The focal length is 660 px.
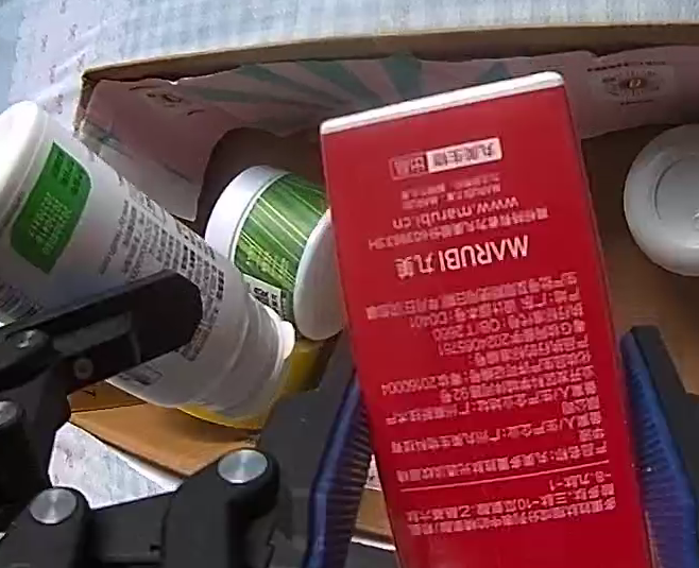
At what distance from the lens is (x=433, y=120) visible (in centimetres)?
9.6

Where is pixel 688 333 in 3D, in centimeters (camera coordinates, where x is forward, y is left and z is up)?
(23.8, -13.5, -2.4)

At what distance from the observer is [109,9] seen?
446mm

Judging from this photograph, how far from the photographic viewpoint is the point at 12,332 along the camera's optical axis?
4.94 inches

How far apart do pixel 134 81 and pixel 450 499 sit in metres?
0.261

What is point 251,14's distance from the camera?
1.194 ft

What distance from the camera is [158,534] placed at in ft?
0.259

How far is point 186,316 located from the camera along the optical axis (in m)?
0.161

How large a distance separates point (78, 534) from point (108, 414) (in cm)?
25.6

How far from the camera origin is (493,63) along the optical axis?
0.645ft

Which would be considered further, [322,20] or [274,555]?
[322,20]

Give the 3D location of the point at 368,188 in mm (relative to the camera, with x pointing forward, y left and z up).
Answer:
(100, -3, 15)

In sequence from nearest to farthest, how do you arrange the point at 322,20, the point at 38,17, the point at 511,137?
the point at 511,137, the point at 322,20, the point at 38,17

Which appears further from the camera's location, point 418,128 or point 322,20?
point 322,20

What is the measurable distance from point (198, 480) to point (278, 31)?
1.044ft

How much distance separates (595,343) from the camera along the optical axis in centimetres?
8.9

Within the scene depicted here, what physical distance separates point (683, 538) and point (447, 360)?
0.043 meters

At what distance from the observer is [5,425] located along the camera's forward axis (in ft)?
0.306

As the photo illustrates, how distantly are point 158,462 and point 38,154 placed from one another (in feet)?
0.547

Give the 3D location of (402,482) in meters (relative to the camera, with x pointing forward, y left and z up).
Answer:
(0.099, -0.007, -0.031)

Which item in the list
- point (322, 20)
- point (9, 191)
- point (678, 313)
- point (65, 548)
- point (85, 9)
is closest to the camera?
point (65, 548)

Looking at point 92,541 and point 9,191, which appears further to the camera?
point 9,191

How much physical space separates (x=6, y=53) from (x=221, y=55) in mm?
425
